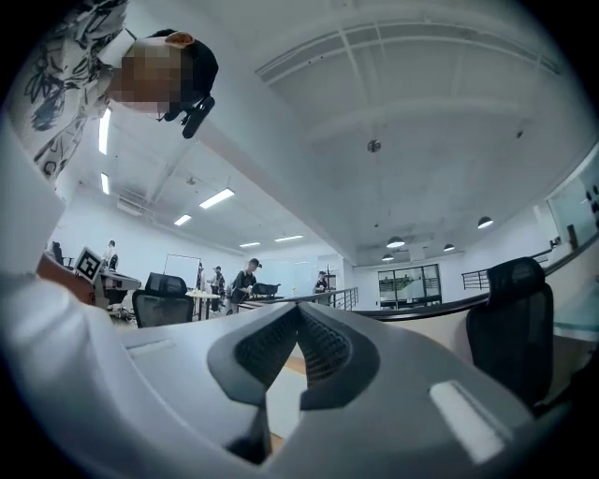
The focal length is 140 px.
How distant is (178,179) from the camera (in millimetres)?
3027

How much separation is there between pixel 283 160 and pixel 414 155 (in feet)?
9.46

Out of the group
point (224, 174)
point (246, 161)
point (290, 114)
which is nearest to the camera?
point (246, 161)

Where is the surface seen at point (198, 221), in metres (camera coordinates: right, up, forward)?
(-4.210, 0.532, 5.228)

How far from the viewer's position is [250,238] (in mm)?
6616

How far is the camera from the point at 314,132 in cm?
217.0

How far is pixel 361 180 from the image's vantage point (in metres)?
3.17

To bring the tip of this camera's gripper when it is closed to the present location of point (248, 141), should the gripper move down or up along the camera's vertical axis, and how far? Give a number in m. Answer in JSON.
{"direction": "up", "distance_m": 0.866}

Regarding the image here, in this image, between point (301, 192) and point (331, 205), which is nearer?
point (301, 192)

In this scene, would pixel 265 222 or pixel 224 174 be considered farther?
pixel 265 222

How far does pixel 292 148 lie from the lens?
71.74 inches

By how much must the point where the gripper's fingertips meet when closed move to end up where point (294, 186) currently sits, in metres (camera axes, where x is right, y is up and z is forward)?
(-0.051, 0.657, 1.645)

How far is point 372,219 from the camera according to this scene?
472.8 cm

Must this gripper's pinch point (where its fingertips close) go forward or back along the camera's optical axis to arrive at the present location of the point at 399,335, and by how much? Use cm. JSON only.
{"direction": "back", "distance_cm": 5.3}

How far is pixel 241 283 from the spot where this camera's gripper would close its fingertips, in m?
2.69

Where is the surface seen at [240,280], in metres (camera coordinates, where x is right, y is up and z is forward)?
(-1.093, -0.863, 2.450)

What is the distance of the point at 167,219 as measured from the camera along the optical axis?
14.213 ft

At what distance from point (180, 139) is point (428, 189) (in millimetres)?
6050

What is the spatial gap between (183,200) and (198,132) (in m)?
4.50

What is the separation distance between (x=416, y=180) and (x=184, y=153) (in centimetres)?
546.1

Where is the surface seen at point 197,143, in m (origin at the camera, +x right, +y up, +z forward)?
(-2.045, 1.816, 2.187)

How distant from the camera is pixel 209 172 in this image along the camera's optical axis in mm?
3055

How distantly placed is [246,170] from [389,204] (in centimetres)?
426.4

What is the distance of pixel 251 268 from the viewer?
2.67 metres

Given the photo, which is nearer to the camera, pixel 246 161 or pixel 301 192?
pixel 246 161

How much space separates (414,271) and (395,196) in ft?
13.14

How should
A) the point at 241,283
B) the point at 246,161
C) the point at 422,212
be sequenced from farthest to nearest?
the point at 422,212
the point at 241,283
the point at 246,161
